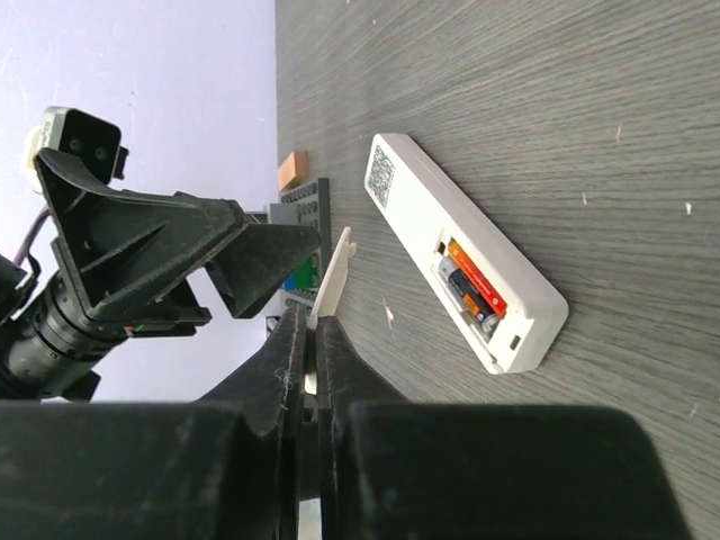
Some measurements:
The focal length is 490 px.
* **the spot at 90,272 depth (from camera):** 213 mm
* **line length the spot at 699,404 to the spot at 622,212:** 58 mm
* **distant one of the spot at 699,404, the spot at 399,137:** the spot at 399,137
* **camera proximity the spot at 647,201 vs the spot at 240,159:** the spot at 647,201
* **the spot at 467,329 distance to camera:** 197 mm
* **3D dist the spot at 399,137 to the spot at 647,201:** 144 mm
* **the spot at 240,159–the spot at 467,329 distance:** 517 mm
